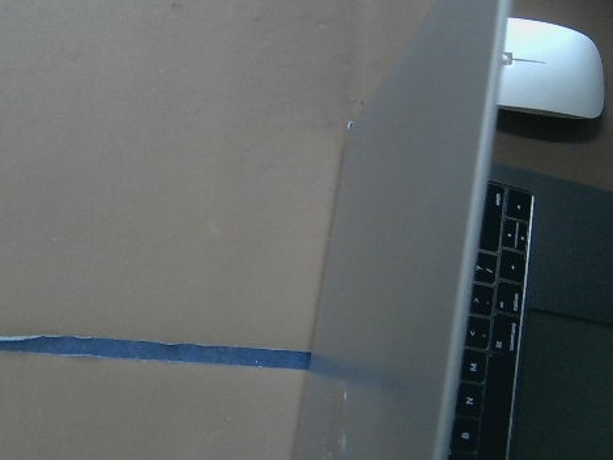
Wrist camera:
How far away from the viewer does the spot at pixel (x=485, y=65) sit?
18.3cm.
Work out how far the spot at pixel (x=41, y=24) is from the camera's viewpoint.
32.0cm.
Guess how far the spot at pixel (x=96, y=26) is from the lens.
32.8cm.
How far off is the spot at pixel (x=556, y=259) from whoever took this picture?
35.5cm.
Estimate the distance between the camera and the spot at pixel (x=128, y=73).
33.1cm.
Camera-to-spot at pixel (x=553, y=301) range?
35.1cm.
